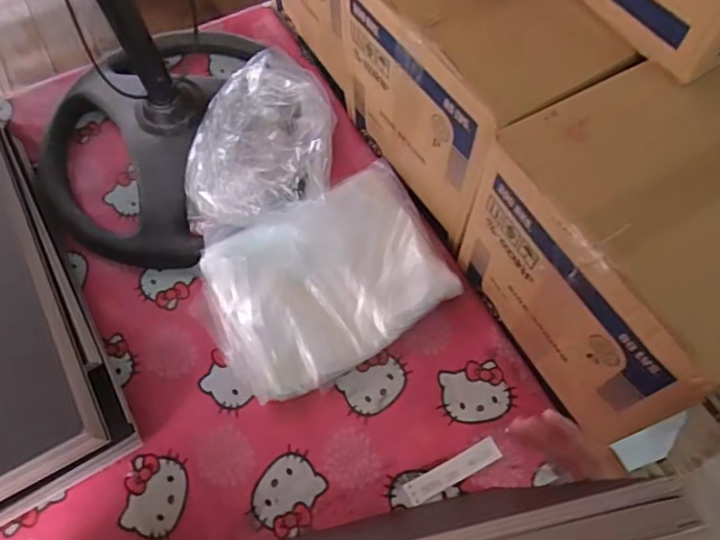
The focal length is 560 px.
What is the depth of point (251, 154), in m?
0.644
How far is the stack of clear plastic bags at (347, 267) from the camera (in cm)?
70.1
